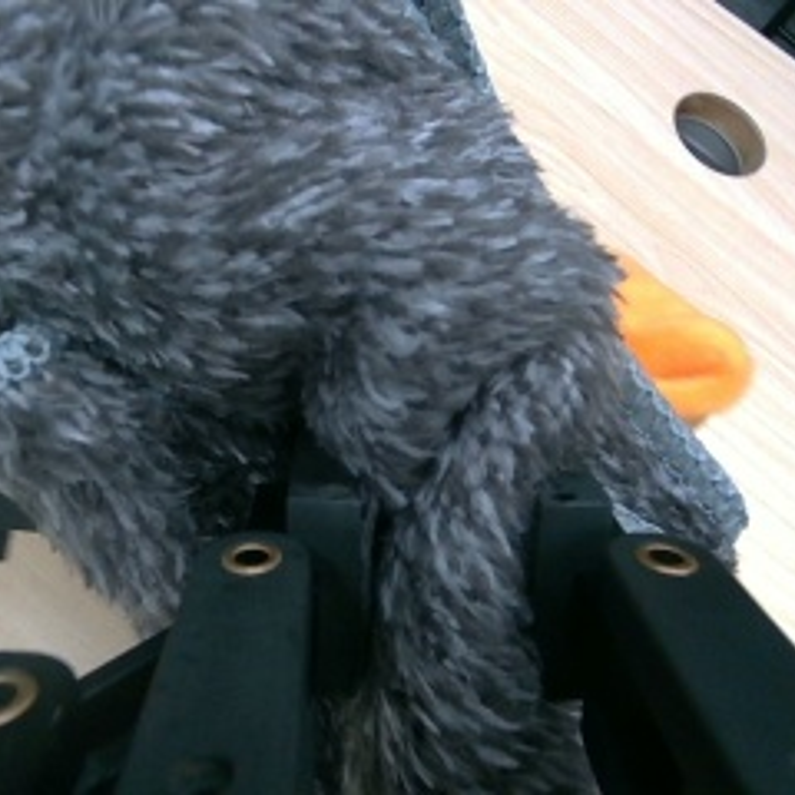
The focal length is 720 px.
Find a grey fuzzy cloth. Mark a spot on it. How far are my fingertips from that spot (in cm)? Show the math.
Where the fingertips would meet: at (413, 439), depth: about 11.2 cm
Grey fuzzy cloth: at (236, 250), depth: about 7.2 cm
Ahead = object depth - fingertip depth = 7.2 - 11.2 = -4.0 cm
Right of the fingertips: about -2.1 cm
Down from the fingertips: about -2.1 cm
Distance = sqrt(ahead^2 + right^2 + down^2) = sqrt((-4.0)^2 + (-2.1)^2 + (-2.1)^2) = 5.0 cm
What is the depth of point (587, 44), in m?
0.347
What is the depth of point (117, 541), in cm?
8.2
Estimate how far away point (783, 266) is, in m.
0.323
